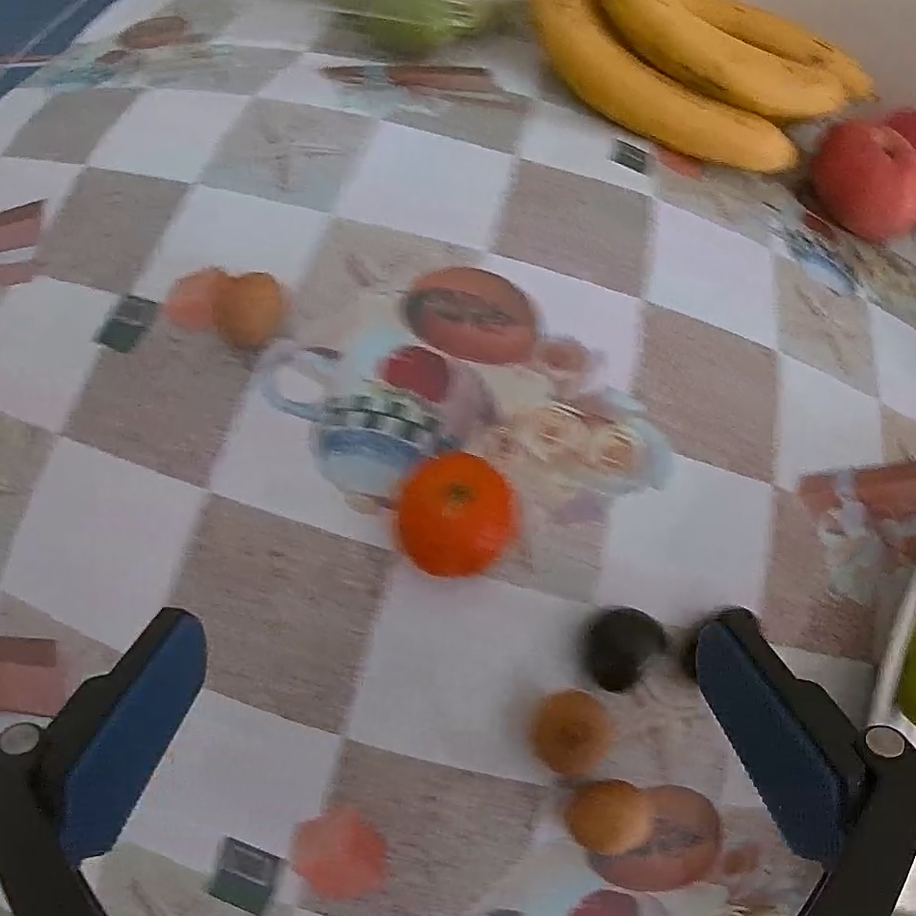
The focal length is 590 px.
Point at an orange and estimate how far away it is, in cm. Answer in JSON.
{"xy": [454, 502], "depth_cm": 16.7}
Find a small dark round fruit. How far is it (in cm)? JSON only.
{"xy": [620, 637], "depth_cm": 16.7}
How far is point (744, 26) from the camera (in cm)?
24.2
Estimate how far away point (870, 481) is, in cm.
21.5
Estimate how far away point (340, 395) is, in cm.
20.6
